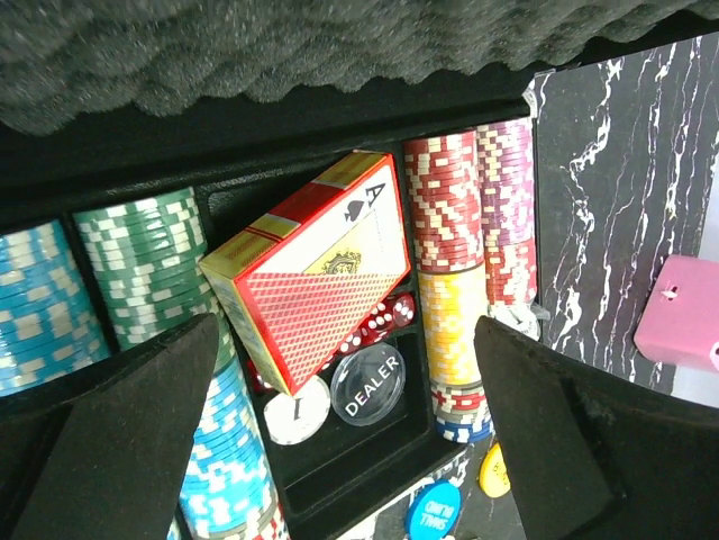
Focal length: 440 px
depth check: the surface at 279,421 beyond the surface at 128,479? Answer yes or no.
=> yes
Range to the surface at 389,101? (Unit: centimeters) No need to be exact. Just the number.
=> 19
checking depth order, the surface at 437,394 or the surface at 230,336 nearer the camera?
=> surface at 230,336
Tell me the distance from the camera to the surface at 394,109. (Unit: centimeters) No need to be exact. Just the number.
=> 19
